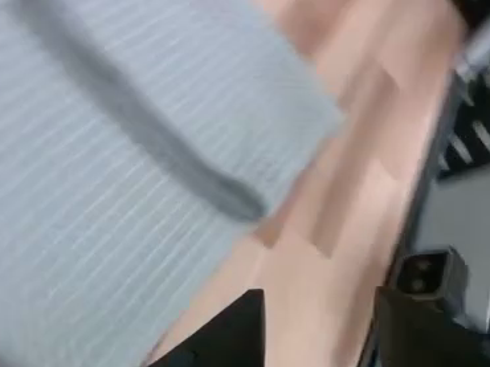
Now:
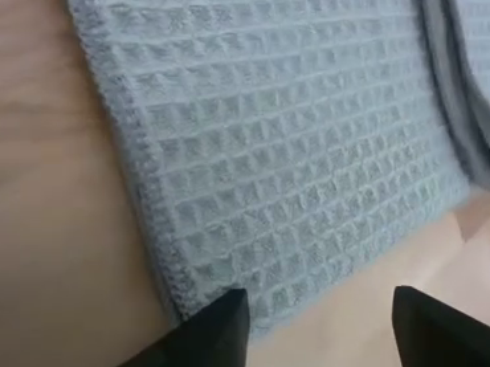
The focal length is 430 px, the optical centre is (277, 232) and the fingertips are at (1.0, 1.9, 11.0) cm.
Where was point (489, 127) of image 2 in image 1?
[233, 183]
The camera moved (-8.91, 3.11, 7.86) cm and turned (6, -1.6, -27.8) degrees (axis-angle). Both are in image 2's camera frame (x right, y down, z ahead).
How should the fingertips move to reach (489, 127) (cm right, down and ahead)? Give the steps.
Same point in image 1: (233, 183)
Lens distortion: small
Corrected for the turn = (233, 183) rotated by (-6, 1.6, 27.8) degrees = (262, 215)
Disparity in x = 262 - 489 = -227 px
Pixels from centre = 262 - 277 = -15 px
Depth = (focal length * move right - pixels from centre * move ahead) / disparity = (430 * (-8.91) - (-15) * 7.86) / (-227) = (-3831.3 - (-117.9)) / (-227) = -3713.4 / (-227) = 16.4 cm
Right of the camera = (x - centre x) * depth / focal length = (489 - 277) * 16.4 / 430 = 8.1 cm
Down from the camera = (y - centre y) * depth / focal length = (127 - 232) * 16.4 / 430 = -4.0 cm
Offset = (right, down, depth) - fingertips = (8.1, -4.0, 16.4) - (1.0, 1.9, 11.0) = (7.1, -5.9, 5.4) cm
Is that point where the fingertips would close? no
